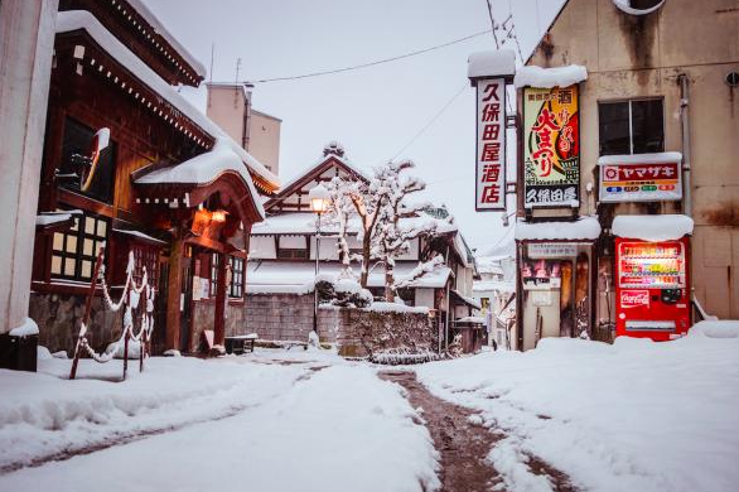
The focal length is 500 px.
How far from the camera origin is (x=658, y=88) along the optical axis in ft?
45.7

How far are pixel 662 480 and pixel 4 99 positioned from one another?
8.06 meters

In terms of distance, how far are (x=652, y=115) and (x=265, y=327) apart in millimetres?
16275

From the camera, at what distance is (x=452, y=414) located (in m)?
6.82

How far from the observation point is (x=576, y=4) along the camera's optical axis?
14578 millimetres

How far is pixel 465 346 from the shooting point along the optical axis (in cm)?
3708

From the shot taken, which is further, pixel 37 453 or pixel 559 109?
pixel 559 109

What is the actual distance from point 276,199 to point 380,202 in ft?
33.2

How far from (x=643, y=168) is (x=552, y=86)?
3.46m

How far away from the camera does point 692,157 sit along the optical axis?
1345 centimetres

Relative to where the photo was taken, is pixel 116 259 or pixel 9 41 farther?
pixel 116 259

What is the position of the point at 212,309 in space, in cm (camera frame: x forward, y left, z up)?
(1607, 503, -205)

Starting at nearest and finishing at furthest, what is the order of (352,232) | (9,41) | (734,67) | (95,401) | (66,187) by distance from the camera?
(95,401), (9,41), (66,187), (734,67), (352,232)

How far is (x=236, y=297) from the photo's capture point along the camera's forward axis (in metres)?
18.3

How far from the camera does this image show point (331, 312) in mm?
19806

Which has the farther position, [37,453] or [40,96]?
[40,96]

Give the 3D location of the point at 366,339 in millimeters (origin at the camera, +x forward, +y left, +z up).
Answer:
(20054, 124, -3787)

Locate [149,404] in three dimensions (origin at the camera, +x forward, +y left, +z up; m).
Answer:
(5.90, 2.59, -1.86)

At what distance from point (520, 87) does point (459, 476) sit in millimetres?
13062

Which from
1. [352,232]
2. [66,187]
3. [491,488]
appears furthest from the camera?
[352,232]

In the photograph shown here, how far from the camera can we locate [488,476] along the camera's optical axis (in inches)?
158

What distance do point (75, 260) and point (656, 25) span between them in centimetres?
1598

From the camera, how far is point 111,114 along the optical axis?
10877 mm
